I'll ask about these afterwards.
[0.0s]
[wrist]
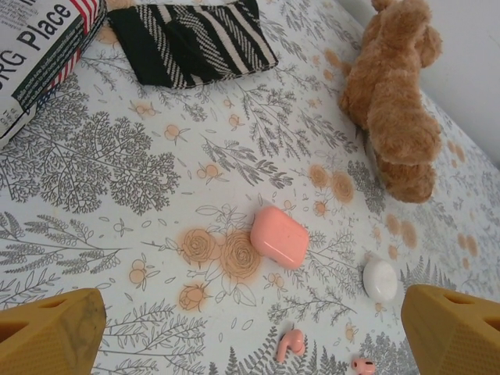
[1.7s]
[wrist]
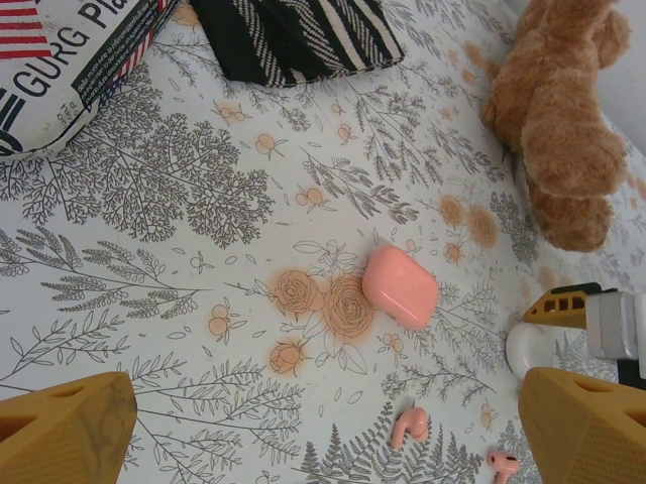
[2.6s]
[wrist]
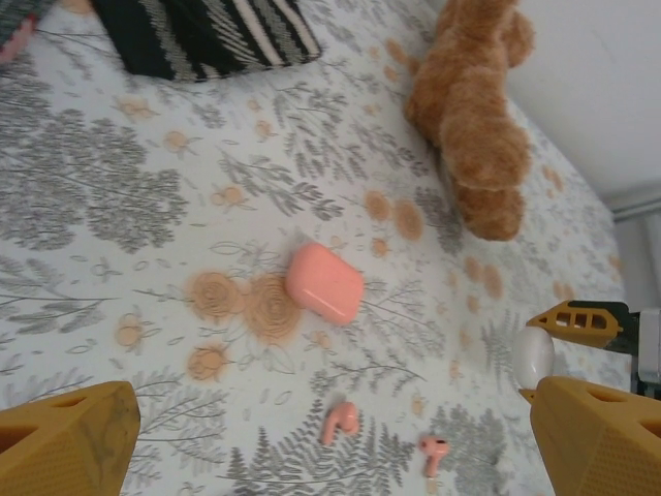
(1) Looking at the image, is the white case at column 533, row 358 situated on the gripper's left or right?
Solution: right
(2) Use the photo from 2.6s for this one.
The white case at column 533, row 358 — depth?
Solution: roughly 302 millimetres
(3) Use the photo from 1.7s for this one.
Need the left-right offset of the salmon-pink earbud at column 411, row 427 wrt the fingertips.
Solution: 58 millimetres right
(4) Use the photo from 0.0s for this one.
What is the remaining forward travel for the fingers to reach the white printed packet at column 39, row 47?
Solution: roughly 133 millimetres
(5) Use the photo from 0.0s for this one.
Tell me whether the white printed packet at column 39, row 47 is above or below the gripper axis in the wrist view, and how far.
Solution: 70 millimetres up
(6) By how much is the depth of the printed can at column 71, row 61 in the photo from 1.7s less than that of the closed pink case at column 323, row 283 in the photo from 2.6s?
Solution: 100 millimetres
